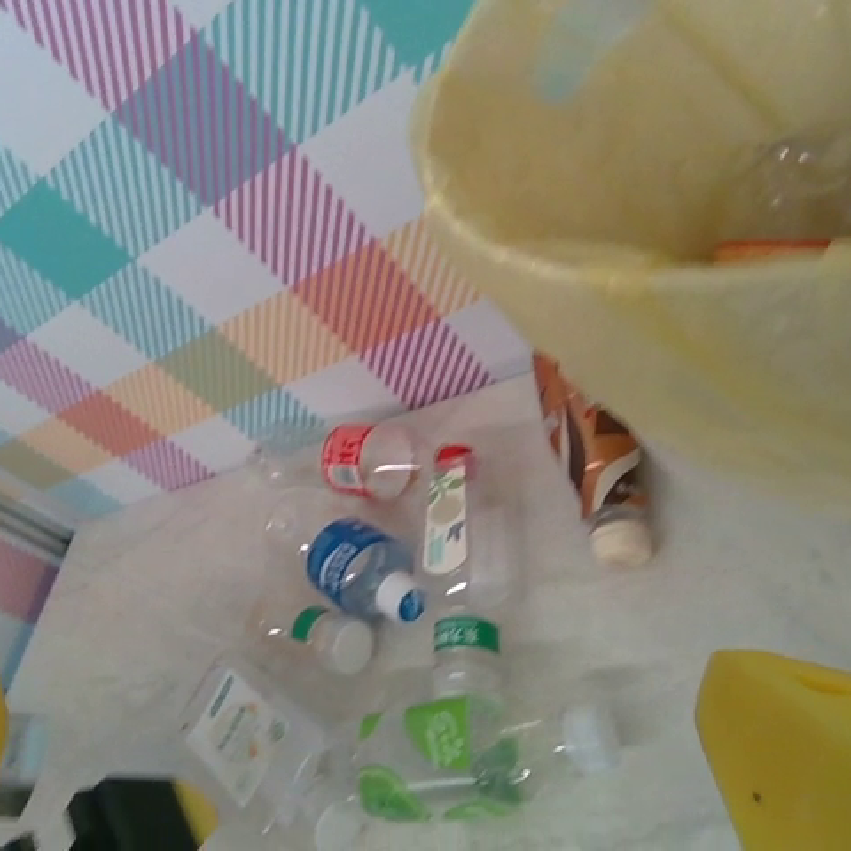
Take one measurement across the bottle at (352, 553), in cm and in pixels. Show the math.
Real span ≈ 6.1 cm
Edge pixels: (326, 596), (371, 524)
Span in the image = √((371 - 326)² + (596 - 524)²) = 85 px
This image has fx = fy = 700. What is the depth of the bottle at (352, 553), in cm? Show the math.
Distance = focal length · real span / span in the image = 700 · 6.1 / 85 = 50.2 cm
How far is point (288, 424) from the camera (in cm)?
69.6
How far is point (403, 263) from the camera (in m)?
0.513
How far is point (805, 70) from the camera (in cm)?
30.2
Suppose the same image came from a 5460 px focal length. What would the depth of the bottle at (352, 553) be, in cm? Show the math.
Distance = focal length · real span / span in the image = 5460 · 6.1 / 85 = 391.8 cm
